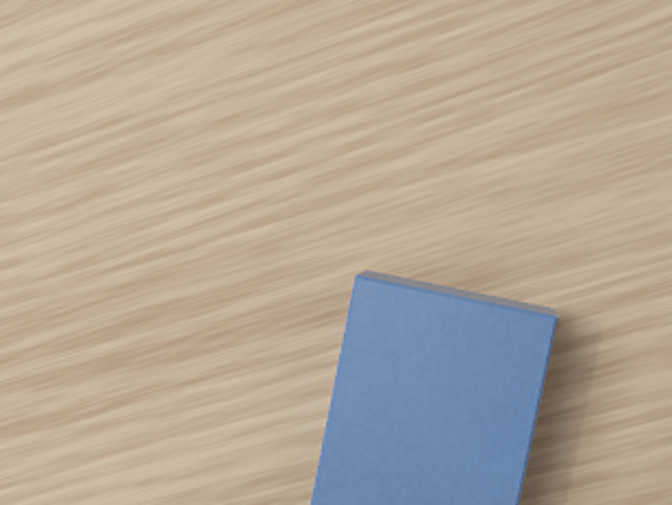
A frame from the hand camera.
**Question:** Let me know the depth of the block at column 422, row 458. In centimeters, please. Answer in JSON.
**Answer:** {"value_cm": 15.0}

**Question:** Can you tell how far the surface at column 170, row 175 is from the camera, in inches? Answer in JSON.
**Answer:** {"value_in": 6.6}

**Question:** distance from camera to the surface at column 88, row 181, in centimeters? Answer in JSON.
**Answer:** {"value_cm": 17.0}

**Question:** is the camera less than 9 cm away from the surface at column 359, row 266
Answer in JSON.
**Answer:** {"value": false}

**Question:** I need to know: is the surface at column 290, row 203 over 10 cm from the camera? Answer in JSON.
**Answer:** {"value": true}

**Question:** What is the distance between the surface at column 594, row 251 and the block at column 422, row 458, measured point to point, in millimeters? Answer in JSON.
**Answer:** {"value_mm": 37}

